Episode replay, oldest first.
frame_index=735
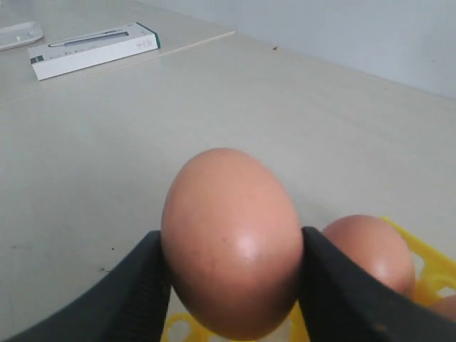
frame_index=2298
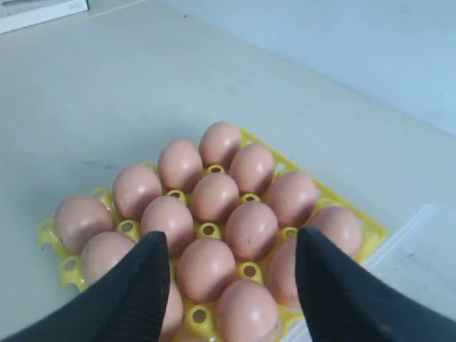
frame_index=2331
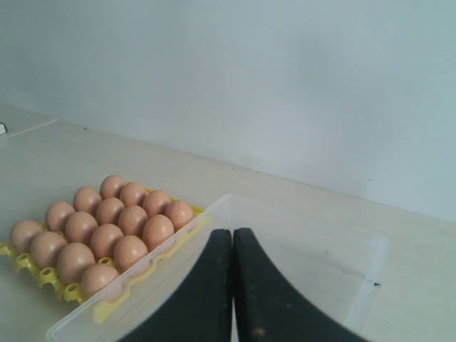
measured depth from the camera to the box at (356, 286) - 47.0 cm
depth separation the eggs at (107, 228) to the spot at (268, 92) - 20.1 cm
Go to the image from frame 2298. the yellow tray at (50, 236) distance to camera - 29.5 cm
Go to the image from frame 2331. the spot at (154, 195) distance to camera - 53.4 cm
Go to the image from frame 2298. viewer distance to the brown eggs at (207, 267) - 9.0 cm
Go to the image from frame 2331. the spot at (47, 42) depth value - 92.2 cm
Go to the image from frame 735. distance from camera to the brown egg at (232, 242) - 9.0 cm
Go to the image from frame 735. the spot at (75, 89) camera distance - 49.2 cm
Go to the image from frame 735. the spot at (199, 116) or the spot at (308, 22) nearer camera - The spot at (199, 116)
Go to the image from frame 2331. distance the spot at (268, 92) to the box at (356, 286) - 36.1 cm
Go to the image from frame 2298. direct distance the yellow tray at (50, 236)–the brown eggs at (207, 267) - 25.2 cm
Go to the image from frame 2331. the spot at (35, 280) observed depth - 44.3 cm
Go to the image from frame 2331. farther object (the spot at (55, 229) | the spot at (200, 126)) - The spot at (200, 126)
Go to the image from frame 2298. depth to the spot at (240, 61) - 58.2 cm
